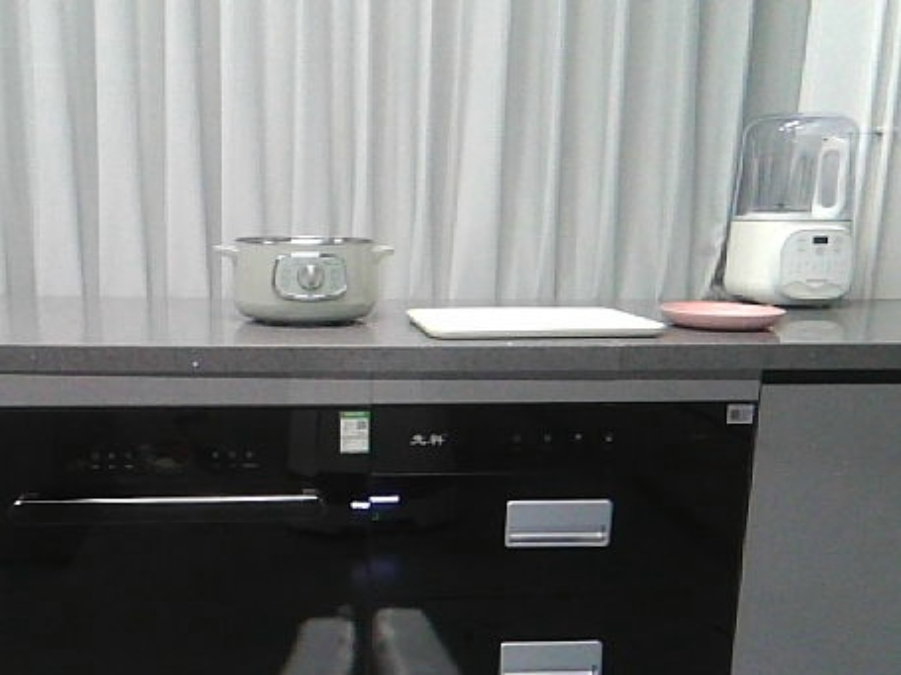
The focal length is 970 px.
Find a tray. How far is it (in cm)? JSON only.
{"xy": [537, 323], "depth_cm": 160.1}
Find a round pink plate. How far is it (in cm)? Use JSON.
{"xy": [719, 315], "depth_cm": 153.5}
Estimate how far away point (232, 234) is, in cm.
195.8
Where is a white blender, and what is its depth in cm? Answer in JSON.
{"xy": [789, 208], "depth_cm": 189.1}
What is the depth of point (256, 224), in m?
1.965
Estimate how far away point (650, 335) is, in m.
1.491
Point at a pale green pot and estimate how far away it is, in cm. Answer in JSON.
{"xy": [303, 278], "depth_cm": 152.3}
